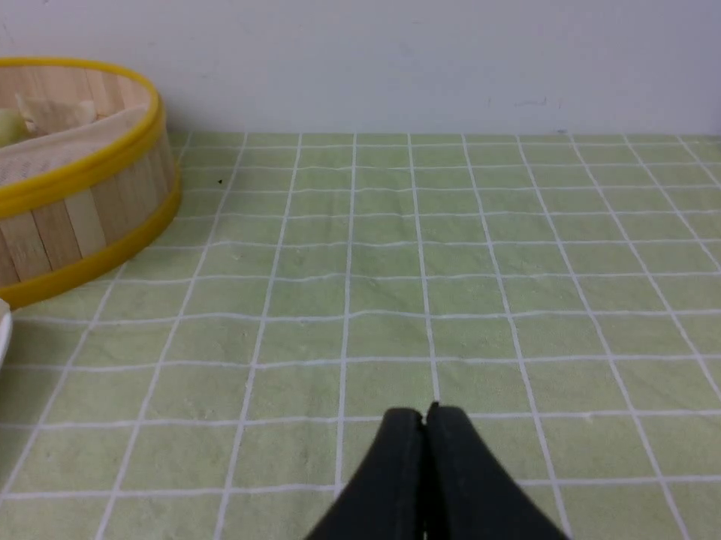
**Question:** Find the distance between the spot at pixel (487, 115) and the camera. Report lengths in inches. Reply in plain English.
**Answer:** The depth of the spot at pixel (487, 115) is 23.4 in.

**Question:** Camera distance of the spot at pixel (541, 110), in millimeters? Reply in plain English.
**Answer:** From the lens, the spot at pixel (541, 110) is about 587 mm away.

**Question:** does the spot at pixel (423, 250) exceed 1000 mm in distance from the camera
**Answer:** No.

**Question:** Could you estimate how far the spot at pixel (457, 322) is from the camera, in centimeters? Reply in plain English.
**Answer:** From the lens, the spot at pixel (457, 322) is about 38.5 cm away.

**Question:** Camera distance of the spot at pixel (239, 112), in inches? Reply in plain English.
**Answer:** The distance from the camera to the spot at pixel (239, 112) is 23.9 in.

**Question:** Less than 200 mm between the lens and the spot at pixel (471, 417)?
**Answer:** No.

